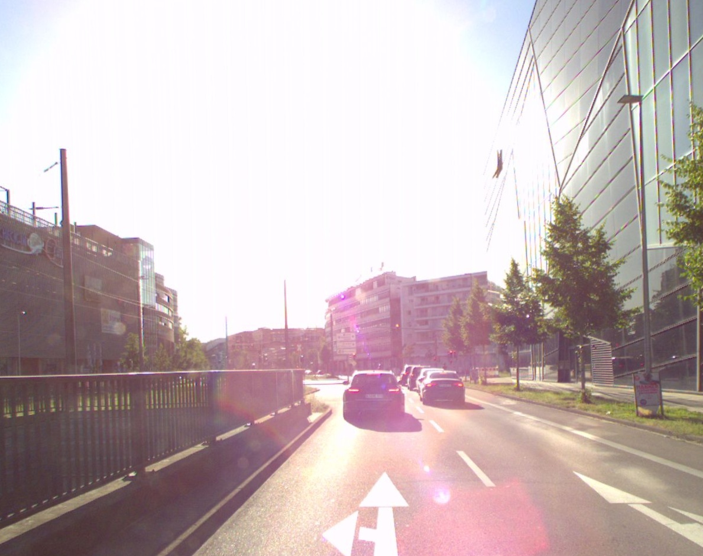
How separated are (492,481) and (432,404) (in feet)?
52.5

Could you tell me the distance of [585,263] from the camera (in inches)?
798

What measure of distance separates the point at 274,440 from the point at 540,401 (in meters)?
14.8

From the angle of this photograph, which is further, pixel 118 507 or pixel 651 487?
pixel 651 487

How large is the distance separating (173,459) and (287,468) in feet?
7.75

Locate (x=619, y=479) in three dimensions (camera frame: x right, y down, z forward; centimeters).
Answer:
(367, 271, 743)

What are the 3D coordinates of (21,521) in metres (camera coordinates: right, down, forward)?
(-2.26, 1.65, 3.79)

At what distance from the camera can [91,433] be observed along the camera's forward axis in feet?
15.4

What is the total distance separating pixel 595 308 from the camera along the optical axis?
62.7 feet

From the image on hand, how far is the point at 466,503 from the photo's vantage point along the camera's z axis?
624 cm

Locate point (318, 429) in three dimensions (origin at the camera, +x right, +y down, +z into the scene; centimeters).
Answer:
(-81, 374, 1395)

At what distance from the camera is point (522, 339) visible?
30223 millimetres

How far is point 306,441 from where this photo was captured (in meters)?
11.5

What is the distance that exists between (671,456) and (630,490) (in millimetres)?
3115

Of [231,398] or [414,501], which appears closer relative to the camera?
[414,501]

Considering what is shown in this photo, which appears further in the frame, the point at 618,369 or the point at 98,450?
the point at 618,369

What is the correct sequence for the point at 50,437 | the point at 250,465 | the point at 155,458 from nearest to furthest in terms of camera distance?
the point at 50,437 < the point at 155,458 < the point at 250,465

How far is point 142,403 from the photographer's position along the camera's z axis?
18.5 ft

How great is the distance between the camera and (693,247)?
11970 millimetres

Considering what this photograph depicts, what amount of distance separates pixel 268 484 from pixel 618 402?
616 inches

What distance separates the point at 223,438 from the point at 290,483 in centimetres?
144

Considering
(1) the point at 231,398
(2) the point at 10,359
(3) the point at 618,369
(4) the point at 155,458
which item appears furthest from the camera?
(2) the point at 10,359

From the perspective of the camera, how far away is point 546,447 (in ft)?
34.0
